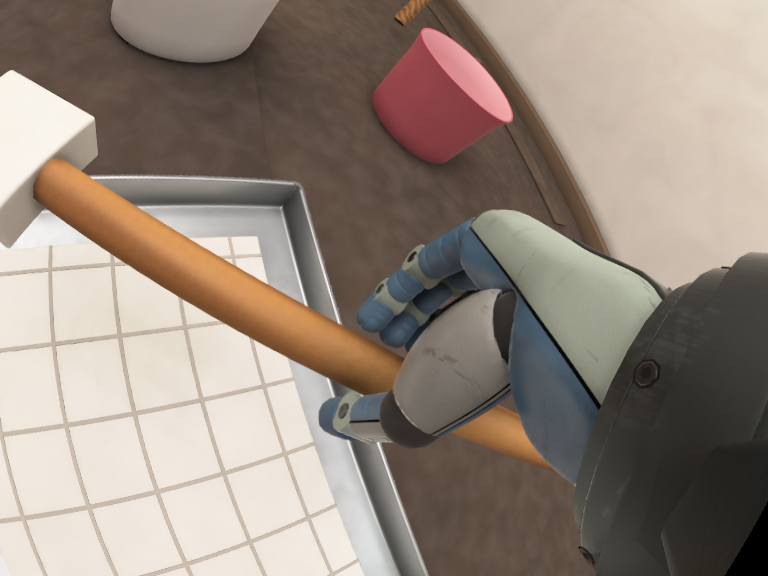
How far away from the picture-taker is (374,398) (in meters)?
0.107

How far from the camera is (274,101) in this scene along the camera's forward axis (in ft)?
1.752

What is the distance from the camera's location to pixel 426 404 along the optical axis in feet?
0.274

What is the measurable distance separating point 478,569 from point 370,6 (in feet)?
4.716

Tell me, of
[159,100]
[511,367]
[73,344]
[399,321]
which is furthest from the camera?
[159,100]

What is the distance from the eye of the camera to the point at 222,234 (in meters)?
0.386

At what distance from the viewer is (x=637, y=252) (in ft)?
3.886

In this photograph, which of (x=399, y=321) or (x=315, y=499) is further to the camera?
(x=315, y=499)

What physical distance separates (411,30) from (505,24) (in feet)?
2.567

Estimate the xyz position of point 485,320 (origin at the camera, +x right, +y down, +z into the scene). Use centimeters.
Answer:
(2.1, 0.7, 7.6)

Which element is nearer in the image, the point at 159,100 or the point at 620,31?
the point at 159,100

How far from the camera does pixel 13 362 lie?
198mm

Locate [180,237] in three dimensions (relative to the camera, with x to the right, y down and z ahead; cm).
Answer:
(-7.7, -1.9, 12.6)

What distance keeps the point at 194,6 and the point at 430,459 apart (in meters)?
0.681

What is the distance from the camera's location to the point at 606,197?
1261 millimetres

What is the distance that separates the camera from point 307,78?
61.0 centimetres

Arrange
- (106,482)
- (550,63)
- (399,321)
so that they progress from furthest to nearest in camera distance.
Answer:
(550,63), (106,482), (399,321)

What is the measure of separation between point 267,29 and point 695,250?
1.460 m

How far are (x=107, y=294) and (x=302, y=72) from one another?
536 millimetres

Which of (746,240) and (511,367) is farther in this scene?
(746,240)

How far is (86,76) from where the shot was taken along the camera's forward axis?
12.83 inches

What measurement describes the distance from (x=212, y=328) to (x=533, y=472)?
0.582 metres

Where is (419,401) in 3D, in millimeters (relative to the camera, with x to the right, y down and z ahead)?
(8, 27, 85)
